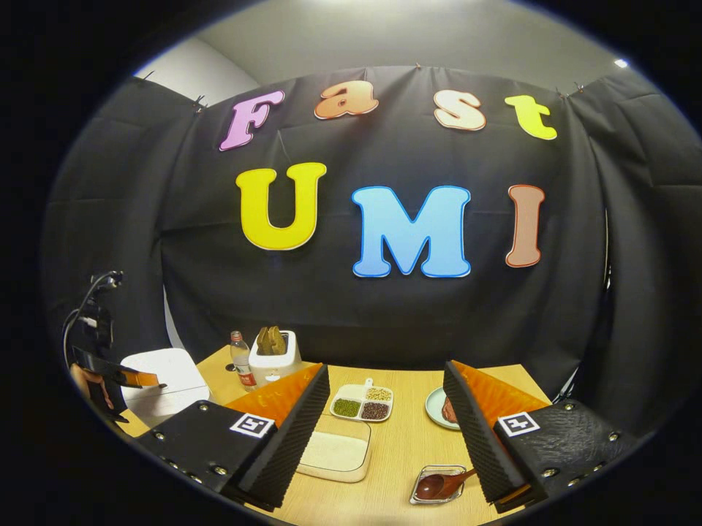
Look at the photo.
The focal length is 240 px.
**Next: depth of pixel (217, 305) minus depth of pixel (431, 233). (Unit: millimeters) A rough figure will do. Reply in plain English.**
117 mm farther.

**Next: depth of pixel (531, 286) minus depth of pixel (357, 438). (Unit: millimeters) A rough figure will do. Reply in plain English.**
218 mm farther.

**How far from pixel (217, 305) is pixel (370, 142)? (Unit: millimeters) A rough figure will do. Reply in plain English.**
Just about 843 mm.

**depth from camera for pixel (200, 351)
(Unit: millimeters) A rough figure will do. Reply in plain English.**
751 mm or so.

**how far away is pixel (370, 142) from the camera in this shot
(Unit: millimeters) A rough figure will do. Reply in plain English.**
About 669 mm.

**How far away does pixel (406, 265) sit from the point where this was shot? (Unit: millimeters) A rough figure will do. Reply in plain English.**
Looks like 682 mm.

**Give me the direct distance from pixel (357, 438) to pixel (406, 265). (Unit: millimeters) A rough figure will do. Reply in plain English.**
The distance is about 558 mm.

